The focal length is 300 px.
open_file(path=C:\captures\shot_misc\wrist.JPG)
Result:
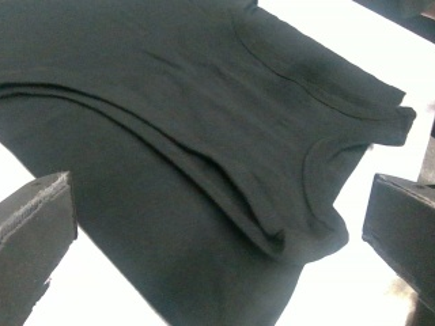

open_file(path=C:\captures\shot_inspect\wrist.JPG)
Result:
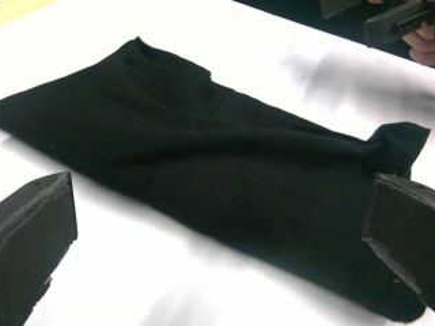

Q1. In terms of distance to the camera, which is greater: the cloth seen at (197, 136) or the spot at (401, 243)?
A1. the cloth seen at (197, 136)

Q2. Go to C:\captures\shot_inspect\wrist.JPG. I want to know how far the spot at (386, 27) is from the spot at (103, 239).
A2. 27.3 centimetres

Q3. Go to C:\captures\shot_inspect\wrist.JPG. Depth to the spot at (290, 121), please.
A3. 30.2 centimetres

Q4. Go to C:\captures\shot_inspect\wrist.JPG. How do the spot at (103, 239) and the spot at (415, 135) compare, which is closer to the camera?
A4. the spot at (103, 239)

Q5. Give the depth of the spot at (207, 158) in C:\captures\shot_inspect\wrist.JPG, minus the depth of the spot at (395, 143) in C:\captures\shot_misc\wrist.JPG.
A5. -5.5 centimetres

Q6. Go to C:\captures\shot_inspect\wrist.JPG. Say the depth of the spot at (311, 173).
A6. 26.2 centimetres

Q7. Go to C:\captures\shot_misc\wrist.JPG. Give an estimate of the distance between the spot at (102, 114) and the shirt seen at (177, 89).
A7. 6.9 centimetres

